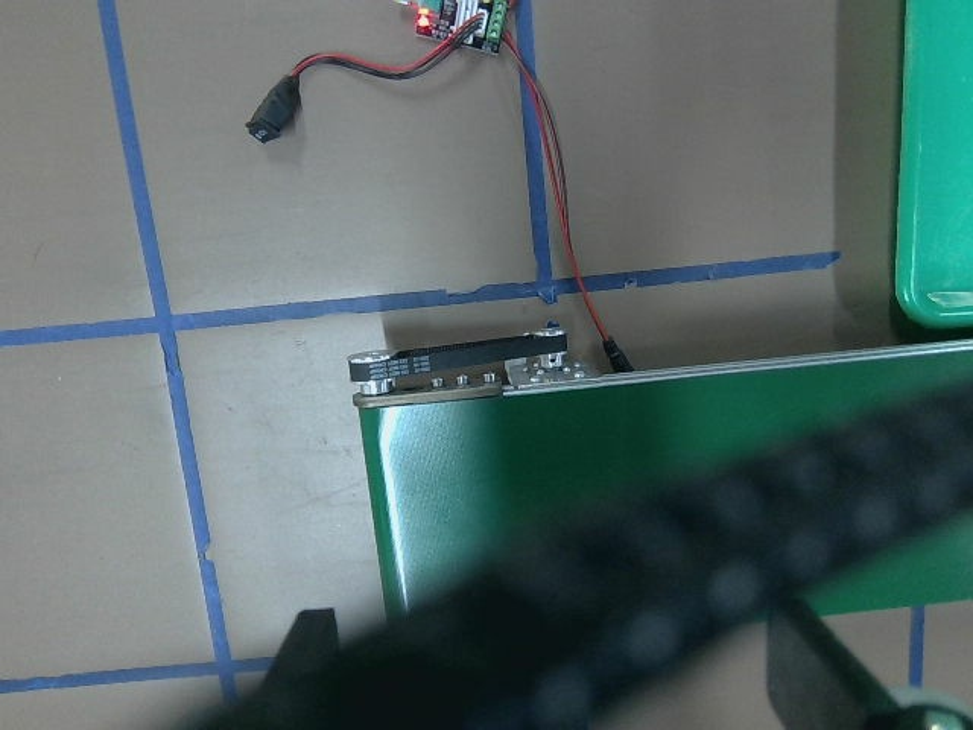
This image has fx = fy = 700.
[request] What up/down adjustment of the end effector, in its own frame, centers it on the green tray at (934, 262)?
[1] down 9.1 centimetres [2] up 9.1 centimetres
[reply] 2
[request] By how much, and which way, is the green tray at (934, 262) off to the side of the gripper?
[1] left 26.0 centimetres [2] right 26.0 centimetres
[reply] 2
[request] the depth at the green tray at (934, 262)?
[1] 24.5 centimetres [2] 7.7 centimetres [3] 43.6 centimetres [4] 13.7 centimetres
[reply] 3
